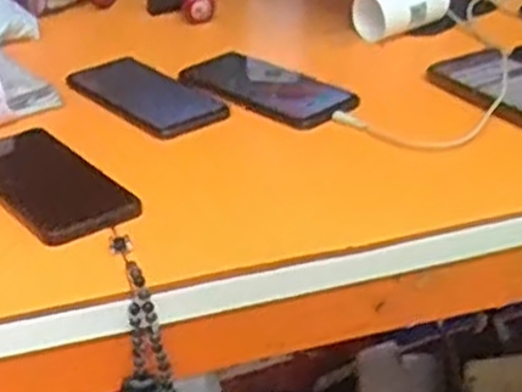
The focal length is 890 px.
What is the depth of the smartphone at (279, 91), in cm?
80.2
